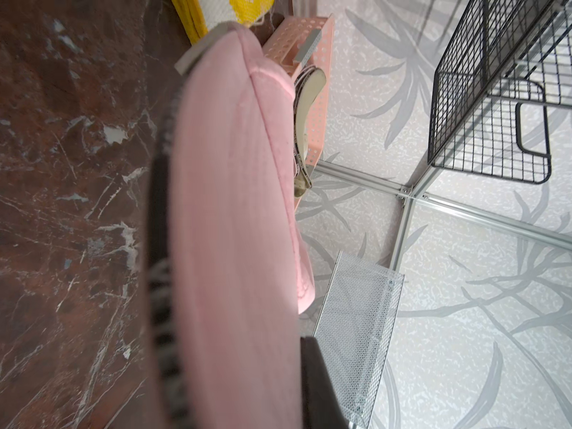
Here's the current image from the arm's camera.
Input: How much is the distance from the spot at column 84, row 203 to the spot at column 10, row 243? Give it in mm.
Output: 49
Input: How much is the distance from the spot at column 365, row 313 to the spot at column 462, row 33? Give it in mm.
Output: 626
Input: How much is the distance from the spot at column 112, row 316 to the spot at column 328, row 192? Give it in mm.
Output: 704
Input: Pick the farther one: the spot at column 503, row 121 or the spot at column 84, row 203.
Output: spot at column 503, row 121
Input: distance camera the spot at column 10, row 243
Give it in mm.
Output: 167
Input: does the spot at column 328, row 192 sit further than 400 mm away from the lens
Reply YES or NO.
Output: YES
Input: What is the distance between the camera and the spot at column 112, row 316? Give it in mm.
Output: 267
